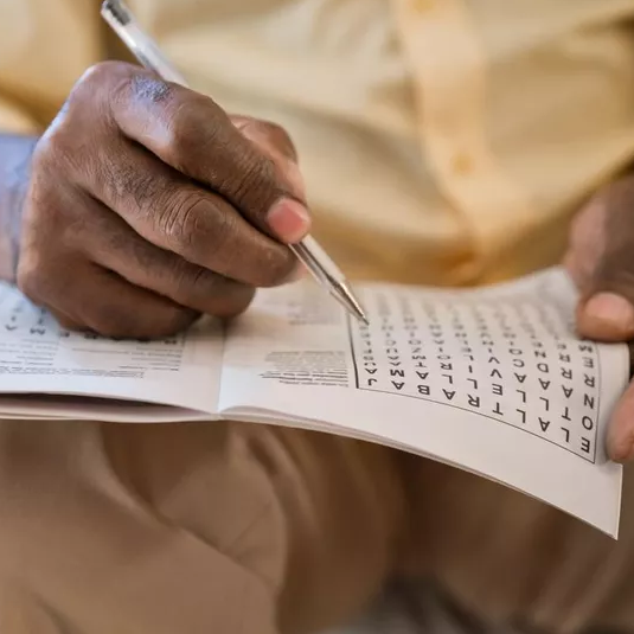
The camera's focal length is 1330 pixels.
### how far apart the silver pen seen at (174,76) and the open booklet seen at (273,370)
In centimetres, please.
10.8 cm

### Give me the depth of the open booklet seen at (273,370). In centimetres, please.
42.0 cm

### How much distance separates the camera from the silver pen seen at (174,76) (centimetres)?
45.2 cm

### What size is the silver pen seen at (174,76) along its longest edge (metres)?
0.141 m

